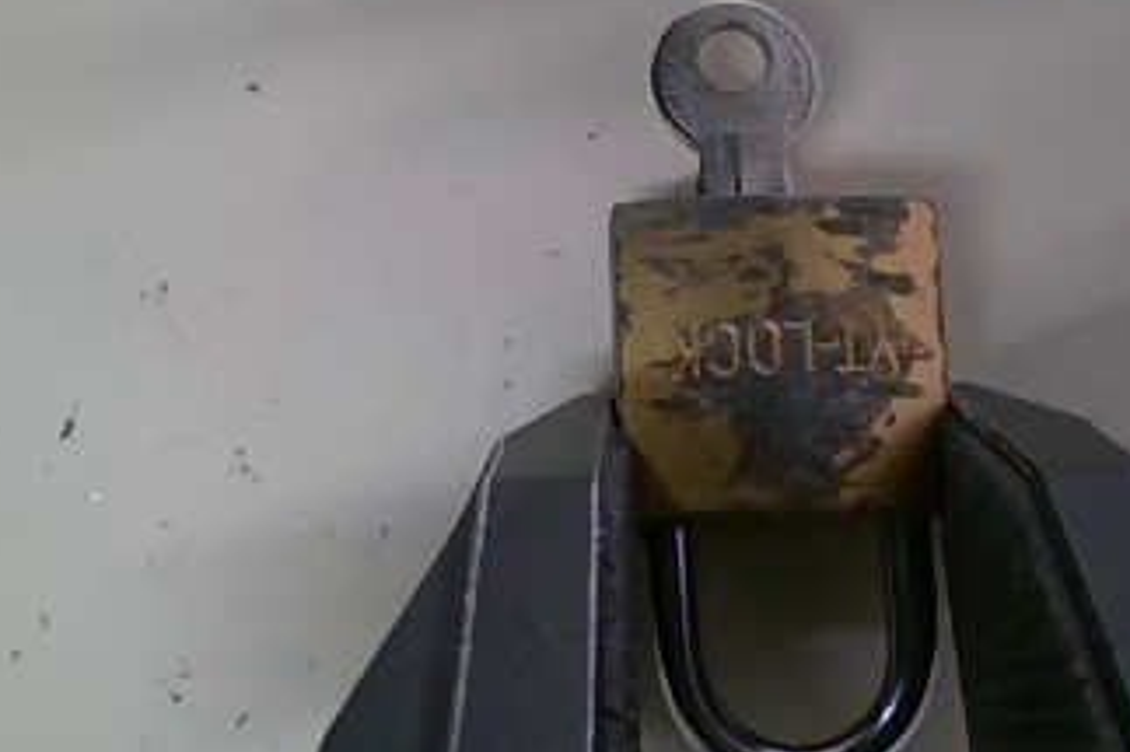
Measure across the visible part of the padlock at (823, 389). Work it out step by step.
True size ≈ 2.2 cm
Endpoints: (617, 396), (946, 386)
Size in pixels = √((946 − 617)² + (396 − 386)²) = 329 px
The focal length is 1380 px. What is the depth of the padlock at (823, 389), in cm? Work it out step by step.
Depth = focal length × true size / size in pixels = 1380 × 2.2 / 329 = 9.2 cm
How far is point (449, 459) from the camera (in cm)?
10.5
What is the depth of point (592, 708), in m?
0.065
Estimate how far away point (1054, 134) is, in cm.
10.7
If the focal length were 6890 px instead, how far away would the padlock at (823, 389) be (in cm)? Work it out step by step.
Depth = focal length × true size / size in pixels = 6890 × 2.2 / 329 = 46.1 cm
